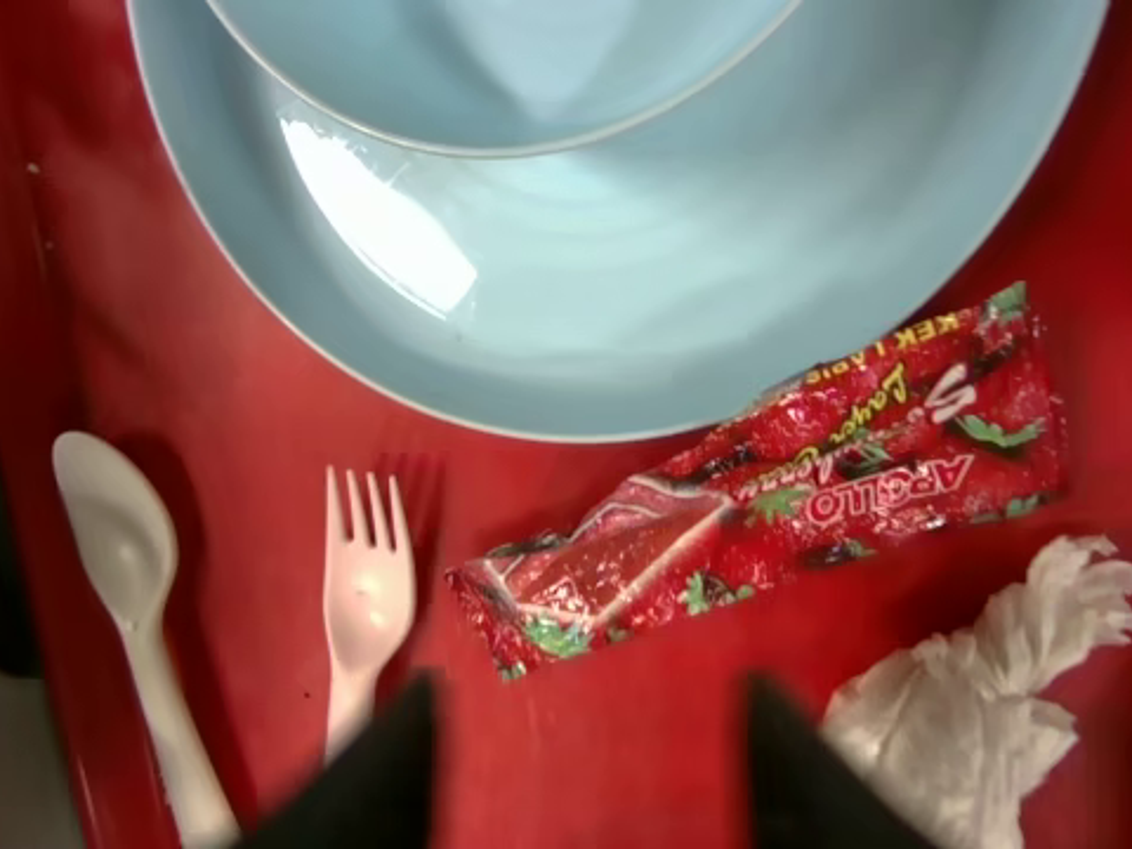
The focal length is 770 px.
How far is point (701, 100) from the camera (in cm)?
15.7
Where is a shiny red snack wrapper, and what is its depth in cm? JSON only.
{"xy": [897, 446], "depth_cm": 15.5}
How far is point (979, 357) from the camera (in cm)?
15.1
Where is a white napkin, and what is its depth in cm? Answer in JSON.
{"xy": [939, 729], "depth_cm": 15.3}
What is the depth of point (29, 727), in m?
0.21
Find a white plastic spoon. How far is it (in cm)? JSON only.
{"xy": [116, 510], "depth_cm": 20.1}
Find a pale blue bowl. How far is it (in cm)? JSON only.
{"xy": [574, 295], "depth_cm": 17.0}
